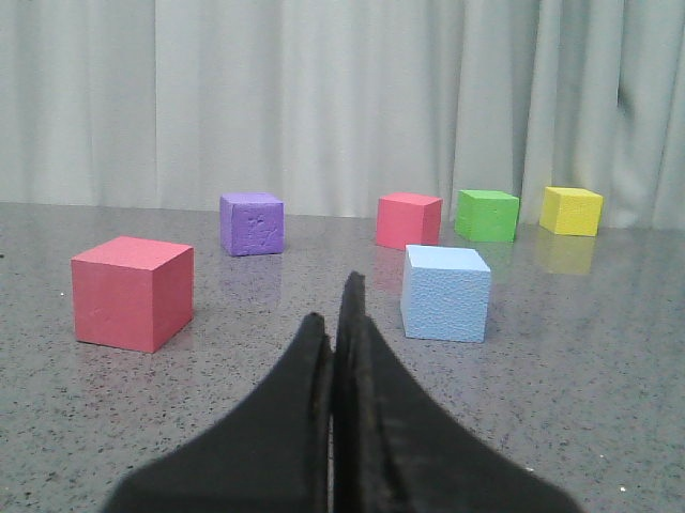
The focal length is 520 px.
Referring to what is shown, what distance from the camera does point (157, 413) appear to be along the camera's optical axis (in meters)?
0.297

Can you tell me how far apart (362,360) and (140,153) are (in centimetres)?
74.4

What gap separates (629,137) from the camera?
2.670 ft

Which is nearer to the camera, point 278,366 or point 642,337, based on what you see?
point 278,366

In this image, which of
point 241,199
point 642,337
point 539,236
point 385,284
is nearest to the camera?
point 642,337

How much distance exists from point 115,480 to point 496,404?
0.705ft

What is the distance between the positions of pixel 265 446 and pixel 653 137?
897 millimetres

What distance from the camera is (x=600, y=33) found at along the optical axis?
75.9 centimetres

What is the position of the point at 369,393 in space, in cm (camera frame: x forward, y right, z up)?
(8.3, 0.4, -2.5)

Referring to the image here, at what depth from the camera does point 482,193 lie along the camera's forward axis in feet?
2.334

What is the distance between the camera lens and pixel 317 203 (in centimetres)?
79.7

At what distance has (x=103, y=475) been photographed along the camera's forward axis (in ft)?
0.813

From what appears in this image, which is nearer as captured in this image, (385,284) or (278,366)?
(278,366)

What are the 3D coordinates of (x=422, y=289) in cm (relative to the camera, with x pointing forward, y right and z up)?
(39.6, 5.9, -4.2)

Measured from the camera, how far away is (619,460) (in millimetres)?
280

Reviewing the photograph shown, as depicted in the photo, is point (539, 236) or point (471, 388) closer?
point (471, 388)

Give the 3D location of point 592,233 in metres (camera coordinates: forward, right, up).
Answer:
(0.765, 0.360, -0.001)

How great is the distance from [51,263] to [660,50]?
847 millimetres

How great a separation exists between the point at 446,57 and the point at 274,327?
0.525 metres

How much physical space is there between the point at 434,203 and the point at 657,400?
34.0 cm

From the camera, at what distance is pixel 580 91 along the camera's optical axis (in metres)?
0.790

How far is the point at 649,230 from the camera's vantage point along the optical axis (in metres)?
0.831

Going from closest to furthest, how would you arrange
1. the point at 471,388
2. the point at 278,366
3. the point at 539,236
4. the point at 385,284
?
the point at 278,366, the point at 471,388, the point at 385,284, the point at 539,236
